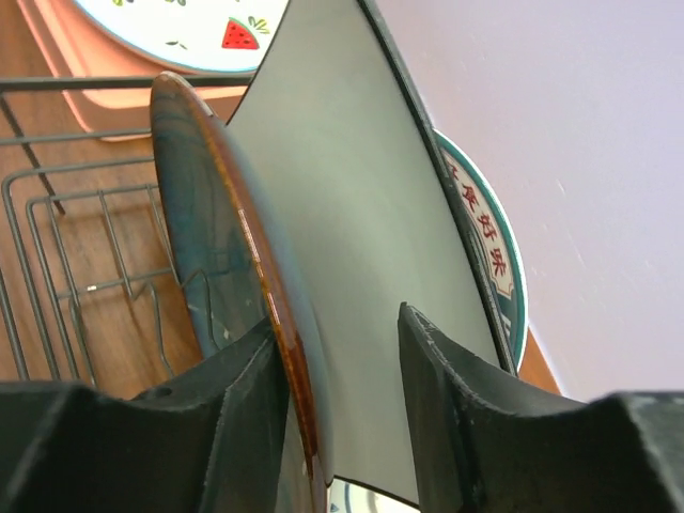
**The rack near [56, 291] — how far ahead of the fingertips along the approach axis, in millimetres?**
around 77 mm

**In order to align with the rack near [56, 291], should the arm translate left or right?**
left

